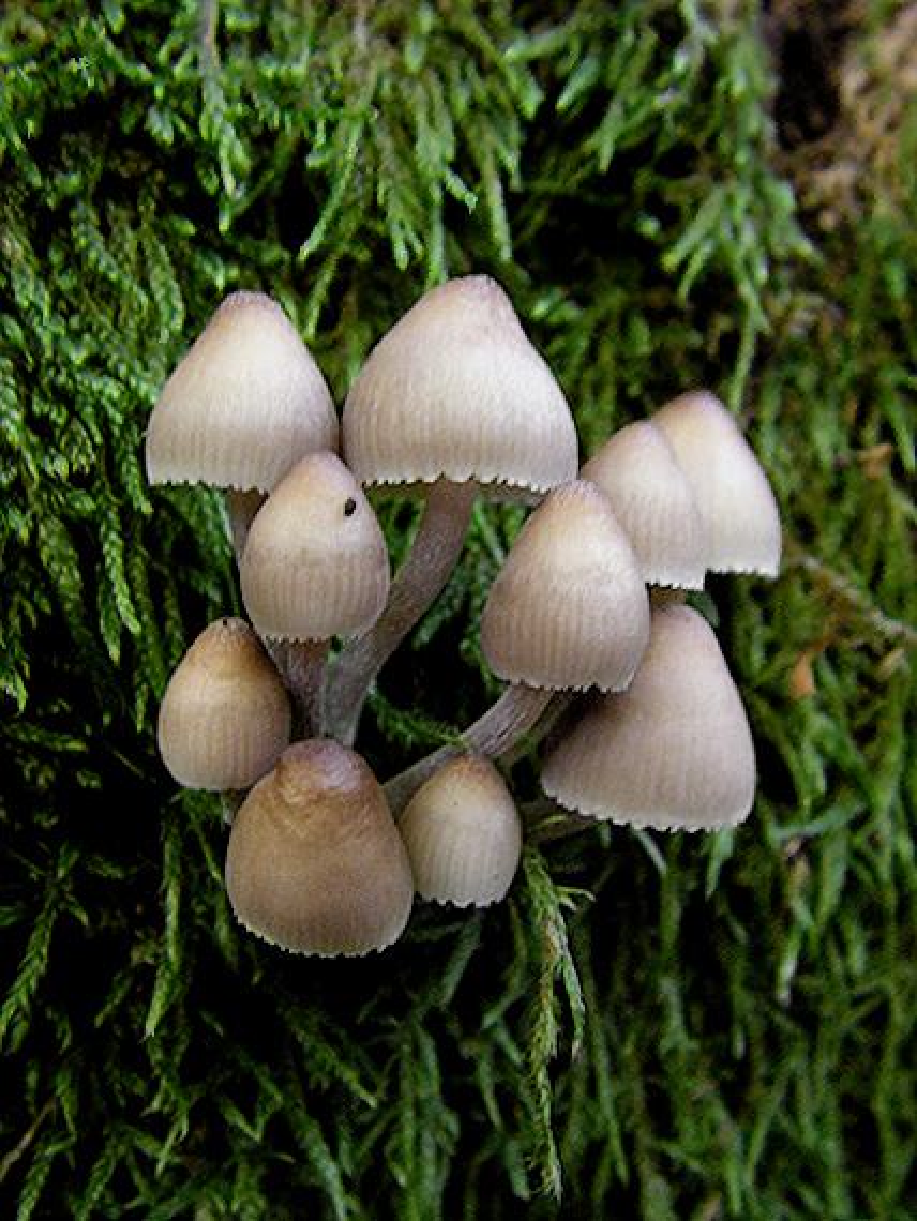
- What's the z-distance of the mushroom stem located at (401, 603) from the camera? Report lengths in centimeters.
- Roughly 19.1 centimeters
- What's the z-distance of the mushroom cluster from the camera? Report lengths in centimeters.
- Roughly 17.3 centimeters
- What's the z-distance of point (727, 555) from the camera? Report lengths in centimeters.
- Roughly 19.4 centimeters
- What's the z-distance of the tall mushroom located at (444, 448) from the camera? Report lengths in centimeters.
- Roughly 17.0 centimeters
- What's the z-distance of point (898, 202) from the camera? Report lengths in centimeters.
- Roughly 24.0 centimeters
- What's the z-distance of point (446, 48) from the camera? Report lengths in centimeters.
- Roughly 21.6 centimeters
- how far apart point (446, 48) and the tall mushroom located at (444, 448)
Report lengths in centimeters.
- Roughly 7.4 centimeters
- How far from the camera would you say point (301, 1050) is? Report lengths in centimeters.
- Roughly 20.7 centimeters
